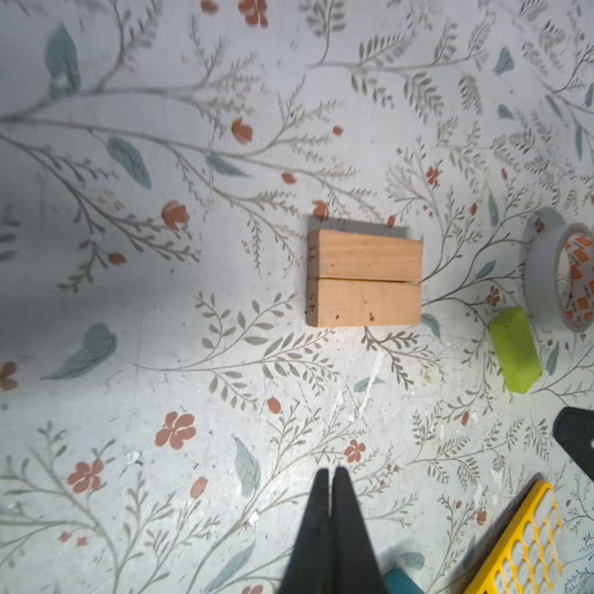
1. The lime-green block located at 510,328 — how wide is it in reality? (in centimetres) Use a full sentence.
The width across the lime-green block located at 510,328 works out to 3.3 centimetres.
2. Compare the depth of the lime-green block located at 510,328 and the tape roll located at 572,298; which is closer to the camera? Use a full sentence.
Of the lime-green block located at 510,328 and the tape roll located at 572,298, the lower depth value goes to the lime-green block.
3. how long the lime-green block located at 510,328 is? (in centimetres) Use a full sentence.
Measured end to end, the lime-green block located at 510,328 is approximately 6.5 centimetres.
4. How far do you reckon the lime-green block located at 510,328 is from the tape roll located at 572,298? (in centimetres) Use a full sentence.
As the crow flies, the lime-green block located at 510,328 to the tape roll located at 572,298 is 12.6 centimetres.
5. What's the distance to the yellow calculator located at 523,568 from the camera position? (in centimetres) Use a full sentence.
The z-distance from the camera to the yellow calculator located at 523,568 is 26.9 centimetres.
